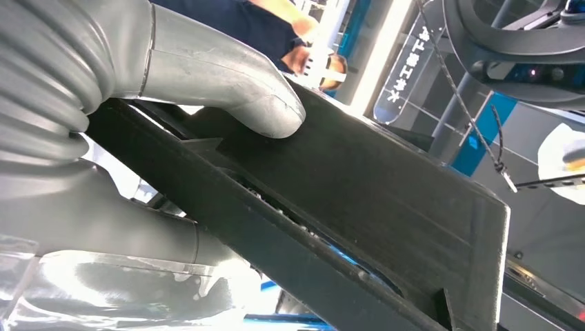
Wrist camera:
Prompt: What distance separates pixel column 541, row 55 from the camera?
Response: ~24.2 centimeters

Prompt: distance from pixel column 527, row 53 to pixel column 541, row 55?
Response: ~1.0 centimeters

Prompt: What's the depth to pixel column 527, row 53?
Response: ~24.9 centimeters

